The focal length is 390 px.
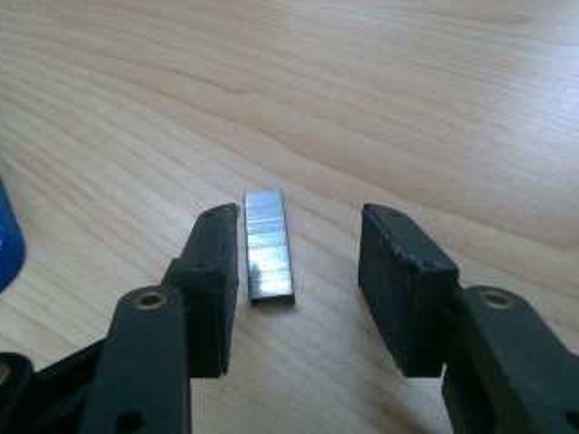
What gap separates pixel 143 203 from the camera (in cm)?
13.6

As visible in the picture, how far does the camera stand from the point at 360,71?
165mm

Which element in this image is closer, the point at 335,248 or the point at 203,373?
the point at 203,373

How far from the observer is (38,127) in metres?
0.16

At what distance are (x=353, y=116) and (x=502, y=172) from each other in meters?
0.05

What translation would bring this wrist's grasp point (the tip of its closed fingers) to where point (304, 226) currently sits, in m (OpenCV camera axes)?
(0.002, -0.005, 0.014)

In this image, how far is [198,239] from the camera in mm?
82

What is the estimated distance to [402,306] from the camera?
0.07 m

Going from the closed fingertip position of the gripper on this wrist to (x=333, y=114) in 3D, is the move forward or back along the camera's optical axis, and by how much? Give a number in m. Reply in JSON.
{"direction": "forward", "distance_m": 0.040}

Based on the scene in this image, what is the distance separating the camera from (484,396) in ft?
0.21

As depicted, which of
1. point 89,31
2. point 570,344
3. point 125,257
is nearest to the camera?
point 570,344

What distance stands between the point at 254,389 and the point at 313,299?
0.096ft

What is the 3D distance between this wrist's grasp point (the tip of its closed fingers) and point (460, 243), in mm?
49

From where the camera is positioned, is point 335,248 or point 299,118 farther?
point 299,118

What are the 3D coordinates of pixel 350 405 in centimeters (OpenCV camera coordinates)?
(1.5, 4.7, 9.7)

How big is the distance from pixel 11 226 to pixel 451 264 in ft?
0.45

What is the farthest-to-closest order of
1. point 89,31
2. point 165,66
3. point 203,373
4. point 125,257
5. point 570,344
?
1. point 89,31
2. point 165,66
3. point 125,257
4. point 570,344
5. point 203,373

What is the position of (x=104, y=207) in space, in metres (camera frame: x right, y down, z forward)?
(-0.066, -0.004, 0.136)

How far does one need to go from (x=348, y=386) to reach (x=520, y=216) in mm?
74

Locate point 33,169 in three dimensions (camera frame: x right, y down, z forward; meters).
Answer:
(-0.101, -0.019, 0.149)

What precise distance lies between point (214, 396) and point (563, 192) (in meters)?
0.12

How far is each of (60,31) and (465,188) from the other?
214 millimetres

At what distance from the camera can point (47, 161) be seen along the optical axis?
0.15 meters

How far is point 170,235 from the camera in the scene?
12.8 cm

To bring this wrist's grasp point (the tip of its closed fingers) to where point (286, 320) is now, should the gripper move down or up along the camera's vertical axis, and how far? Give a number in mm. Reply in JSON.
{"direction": "down", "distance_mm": 21}

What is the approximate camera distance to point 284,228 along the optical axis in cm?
11.9

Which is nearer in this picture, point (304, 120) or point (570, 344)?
point (570, 344)
